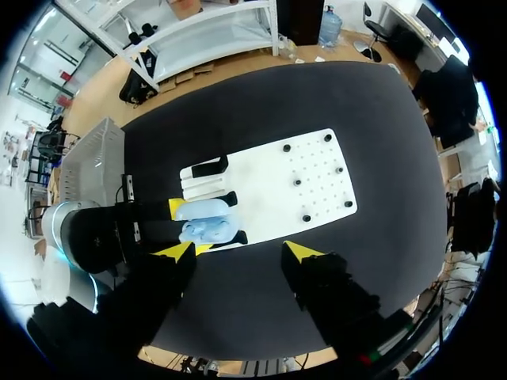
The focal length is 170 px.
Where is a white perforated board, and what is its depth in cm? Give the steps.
Position in the image: (263, 173)
Opposite edges: (255, 147), (281, 237)
Apparent size = sqrt((281 - 255)^2 + (237 - 147)^2) = 94 px
True size: about 15.7 cm
Distance from the camera = focal length * true size / apparent size = 170 * 15.7 / 94 = 28.4 cm
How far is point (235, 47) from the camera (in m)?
1.04
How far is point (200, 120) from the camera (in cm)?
31.6
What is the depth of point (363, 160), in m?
0.26
